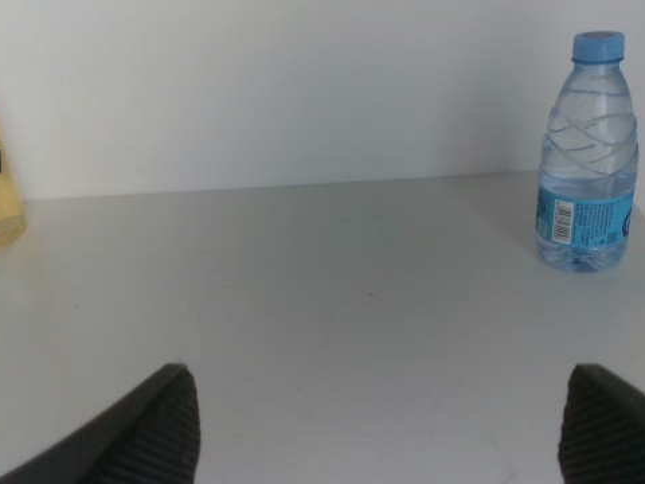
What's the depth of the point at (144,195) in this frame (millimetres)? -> Roughly 673 millimetres.
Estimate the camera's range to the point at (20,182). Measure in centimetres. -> Roughly 67.5 centimetres.
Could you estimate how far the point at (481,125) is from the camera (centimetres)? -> Roughly 60.8 centimetres.
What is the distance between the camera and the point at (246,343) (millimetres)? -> Roughly 410 millimetres.
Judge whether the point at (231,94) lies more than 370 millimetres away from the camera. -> Yes.
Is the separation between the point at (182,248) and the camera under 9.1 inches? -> No.
